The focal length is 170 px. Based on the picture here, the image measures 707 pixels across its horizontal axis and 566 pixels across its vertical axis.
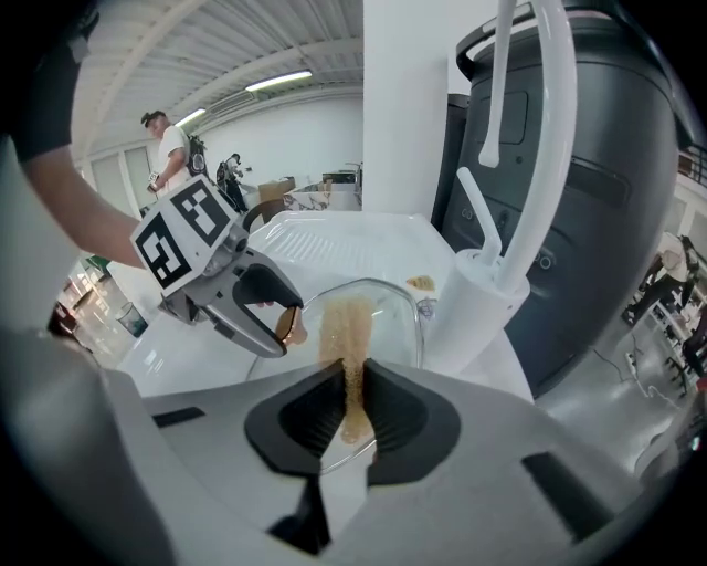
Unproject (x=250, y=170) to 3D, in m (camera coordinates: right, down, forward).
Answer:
(-2.981, -2.978, 3.753)

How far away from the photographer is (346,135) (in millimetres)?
3159

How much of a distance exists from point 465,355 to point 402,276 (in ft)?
0.588

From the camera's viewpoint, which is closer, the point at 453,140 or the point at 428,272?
the point at 428,272

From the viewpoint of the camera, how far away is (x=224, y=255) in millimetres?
142

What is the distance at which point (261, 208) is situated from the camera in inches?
52.67

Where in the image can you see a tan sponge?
(347,331)

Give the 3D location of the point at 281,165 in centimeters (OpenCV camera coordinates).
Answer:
(-196.5, -292.1, 367.5)

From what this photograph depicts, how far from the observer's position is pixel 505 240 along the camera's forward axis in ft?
0.934

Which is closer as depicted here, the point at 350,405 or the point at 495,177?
the point at 350,405

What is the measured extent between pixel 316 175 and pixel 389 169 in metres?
4.173

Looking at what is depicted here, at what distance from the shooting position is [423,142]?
38.9 cm

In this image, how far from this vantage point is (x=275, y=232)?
1.449 feet

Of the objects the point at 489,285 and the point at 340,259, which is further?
the point at 340,259

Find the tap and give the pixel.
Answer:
[555,122]

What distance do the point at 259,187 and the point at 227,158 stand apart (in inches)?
76.10

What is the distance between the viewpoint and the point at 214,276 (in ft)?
0.437

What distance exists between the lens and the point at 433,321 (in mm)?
137

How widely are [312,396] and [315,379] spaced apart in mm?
11
